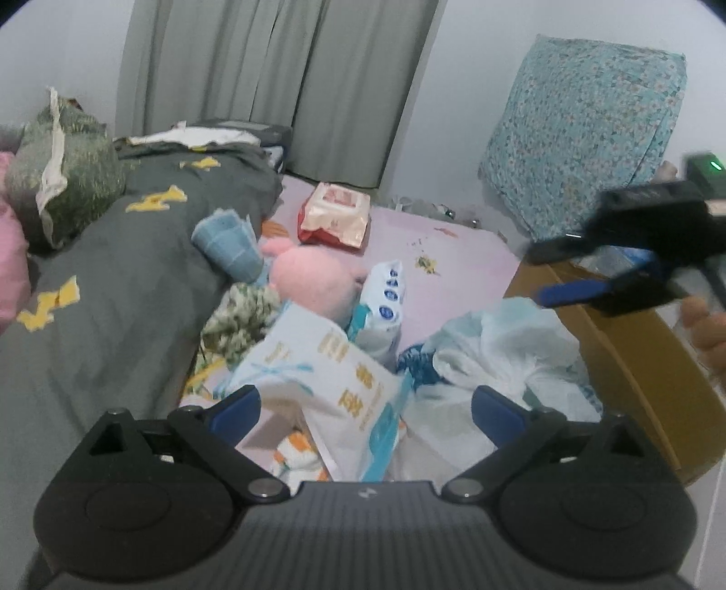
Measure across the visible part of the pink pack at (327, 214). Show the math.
True span: about 11.2 cm
Endpoints: (301, 211), (369, 219)
Apparent span = sqrt((369 - 301)^2 + (219 - 211)^2) = 68 px
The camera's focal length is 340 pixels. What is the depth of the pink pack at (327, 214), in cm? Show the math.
Distance = focal length * true span / apparent span = 340 * 11.2 / 68 = 56.0 cm
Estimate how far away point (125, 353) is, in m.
0.213
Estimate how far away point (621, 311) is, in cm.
23.7
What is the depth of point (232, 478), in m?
0.060
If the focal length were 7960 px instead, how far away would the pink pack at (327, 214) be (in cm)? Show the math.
Distance = focal length * true span / apparent span = 7960 * 11.2 / 68 = 1311.1 cm
